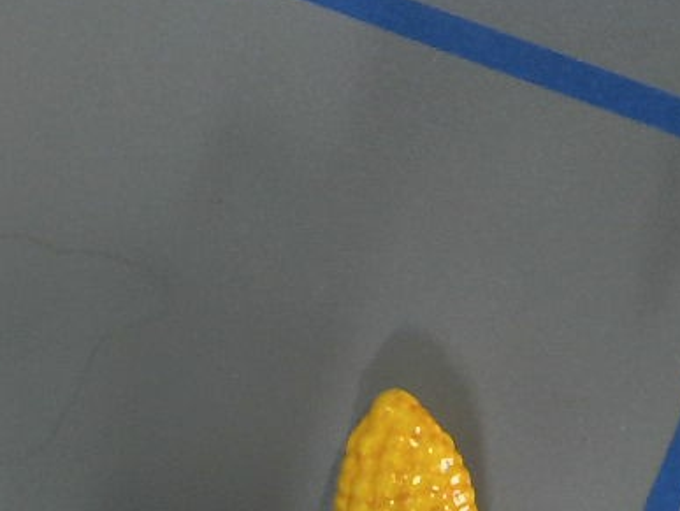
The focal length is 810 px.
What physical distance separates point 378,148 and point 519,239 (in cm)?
4.6

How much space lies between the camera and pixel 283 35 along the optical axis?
218mm

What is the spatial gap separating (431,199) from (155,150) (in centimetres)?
7.7

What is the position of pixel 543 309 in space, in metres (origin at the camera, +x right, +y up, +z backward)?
(0.057, -0.015, -0.226)

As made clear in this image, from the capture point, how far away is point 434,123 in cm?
22.0

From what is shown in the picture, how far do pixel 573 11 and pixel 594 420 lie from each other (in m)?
0.11

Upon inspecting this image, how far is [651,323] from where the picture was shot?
22.5 cm

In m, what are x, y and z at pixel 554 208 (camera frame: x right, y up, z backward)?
(0.059, 0.013, -0.222)

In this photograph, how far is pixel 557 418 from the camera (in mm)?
229

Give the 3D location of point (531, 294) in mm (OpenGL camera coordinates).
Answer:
(53, -11, -225)

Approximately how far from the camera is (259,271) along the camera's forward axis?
0.745 ft

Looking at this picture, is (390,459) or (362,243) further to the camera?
(362,243)

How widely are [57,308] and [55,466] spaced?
4.6 centimetres

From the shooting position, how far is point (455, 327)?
8.94 inches

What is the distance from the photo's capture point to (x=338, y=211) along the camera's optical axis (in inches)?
8.82

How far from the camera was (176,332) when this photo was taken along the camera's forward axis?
0.23 meters

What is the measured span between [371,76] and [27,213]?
0.336 ft

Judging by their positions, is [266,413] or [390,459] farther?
[266,413]

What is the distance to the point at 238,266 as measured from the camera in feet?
0.74

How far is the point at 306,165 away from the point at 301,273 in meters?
0.03
